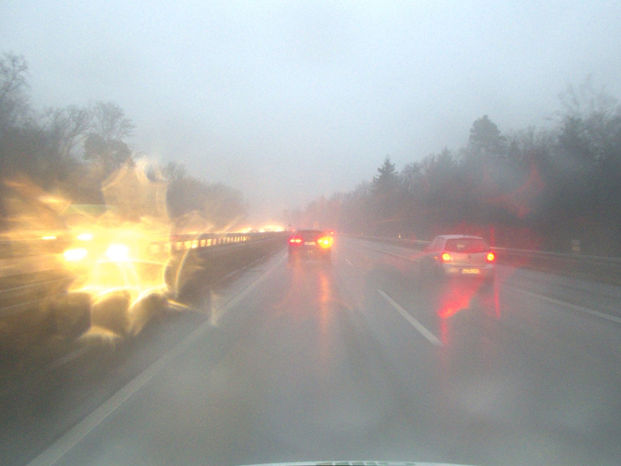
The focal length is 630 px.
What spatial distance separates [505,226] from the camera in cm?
1605

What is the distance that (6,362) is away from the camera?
598 centimetres

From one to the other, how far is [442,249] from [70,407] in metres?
11.9

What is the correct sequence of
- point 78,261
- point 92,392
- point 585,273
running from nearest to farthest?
1. point 92,392
2. point 78,261
3. point 585,273

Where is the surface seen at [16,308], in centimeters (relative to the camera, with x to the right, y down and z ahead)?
(-330, 81, 715)

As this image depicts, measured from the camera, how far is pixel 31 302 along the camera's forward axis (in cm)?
806

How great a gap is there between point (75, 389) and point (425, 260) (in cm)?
1153

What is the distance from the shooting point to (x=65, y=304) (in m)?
8.70

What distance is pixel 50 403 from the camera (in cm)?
601

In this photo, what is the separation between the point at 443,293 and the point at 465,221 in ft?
6.17

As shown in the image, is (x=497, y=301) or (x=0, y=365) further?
(x=497, y=301)

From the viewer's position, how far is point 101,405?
5.69 meters

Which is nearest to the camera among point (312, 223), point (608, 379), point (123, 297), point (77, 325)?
point (608, 379)

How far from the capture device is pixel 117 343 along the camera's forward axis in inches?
321

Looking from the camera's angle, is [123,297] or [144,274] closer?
[123,297]

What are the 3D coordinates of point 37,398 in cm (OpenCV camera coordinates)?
(-255, 148, 597)

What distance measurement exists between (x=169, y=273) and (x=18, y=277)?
564cm

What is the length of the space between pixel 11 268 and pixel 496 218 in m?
11.6

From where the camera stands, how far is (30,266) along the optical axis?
8540 millimetres

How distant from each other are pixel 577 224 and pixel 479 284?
31.8 feet

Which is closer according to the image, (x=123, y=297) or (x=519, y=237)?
(x=123, y=297)

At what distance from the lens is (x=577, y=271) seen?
926 inches

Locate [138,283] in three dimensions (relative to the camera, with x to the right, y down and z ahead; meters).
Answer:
(-3.29, 0.92, 12.15)
